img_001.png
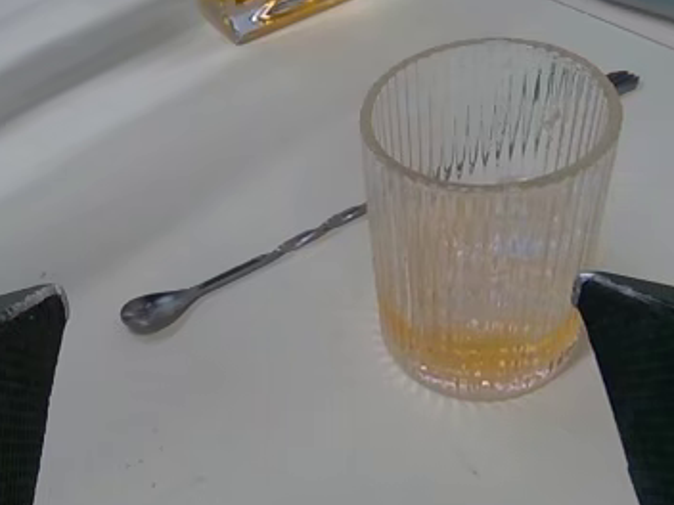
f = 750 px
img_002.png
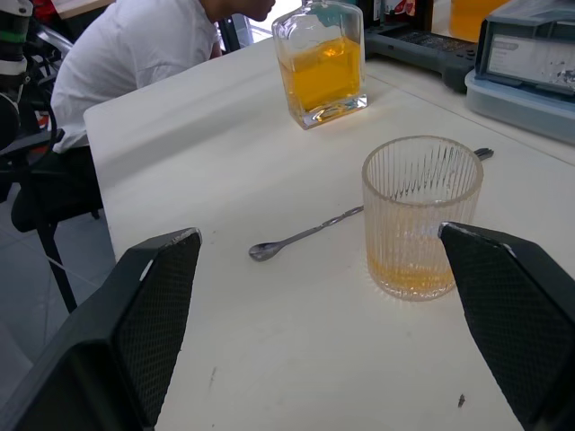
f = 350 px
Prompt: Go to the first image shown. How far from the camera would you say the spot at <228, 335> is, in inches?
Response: 10.9

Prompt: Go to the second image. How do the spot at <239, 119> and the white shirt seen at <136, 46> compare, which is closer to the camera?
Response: spot at <239, 119>

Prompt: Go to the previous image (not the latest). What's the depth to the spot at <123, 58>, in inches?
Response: 16.6

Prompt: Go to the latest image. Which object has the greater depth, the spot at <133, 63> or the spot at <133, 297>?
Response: spot at <133, 63>

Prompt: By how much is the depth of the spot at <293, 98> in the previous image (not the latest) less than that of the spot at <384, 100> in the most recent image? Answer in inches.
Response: 2.9

